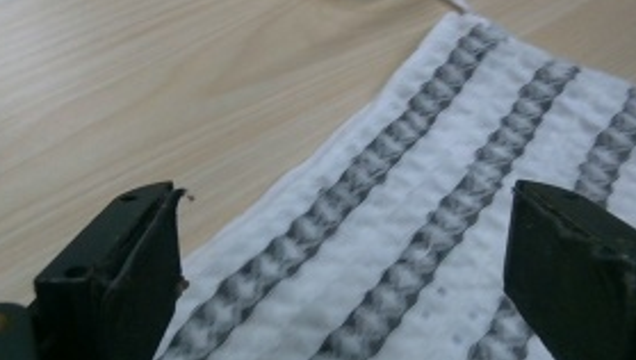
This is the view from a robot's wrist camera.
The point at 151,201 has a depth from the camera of 8.9 centimetres.
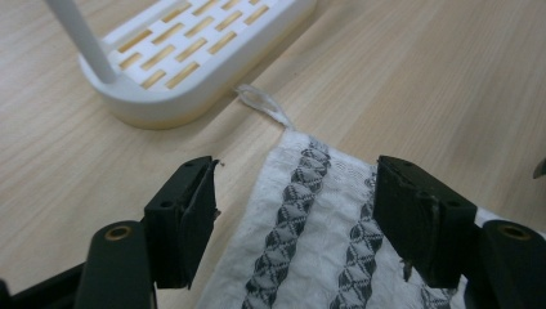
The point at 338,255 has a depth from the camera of 12.1 centimetres.
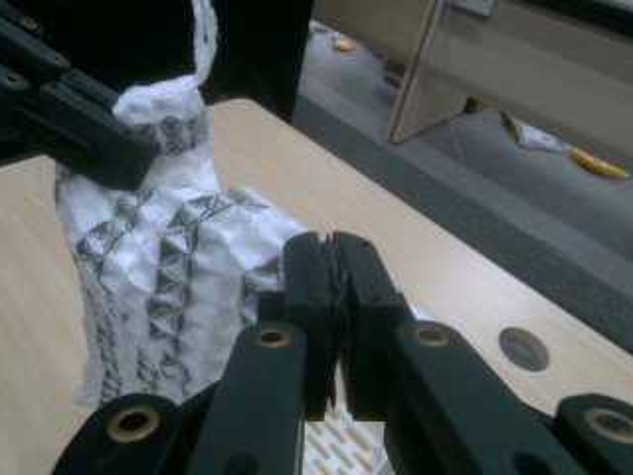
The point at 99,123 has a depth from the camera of 13.7 centimetres.
